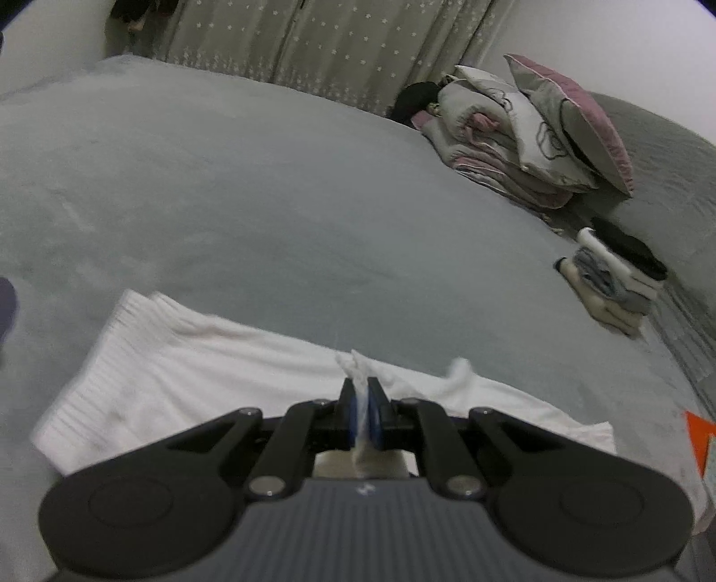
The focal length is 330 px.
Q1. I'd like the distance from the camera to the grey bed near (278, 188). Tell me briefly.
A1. Looking through the camera, the grey bed near (278, 188) is about 37.7 cm away.

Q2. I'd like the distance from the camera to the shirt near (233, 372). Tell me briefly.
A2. Looking through the camera, the shirt near (233, 372) is about 17.6 cm away.

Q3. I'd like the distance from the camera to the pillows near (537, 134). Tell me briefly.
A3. Looking through the camera, the pillows near (537, 134) is about 84.5 cm away.

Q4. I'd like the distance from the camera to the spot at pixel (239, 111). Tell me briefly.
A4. Looking through the camera, the spot at pixel (239, 111) is about 60.0 cm away.

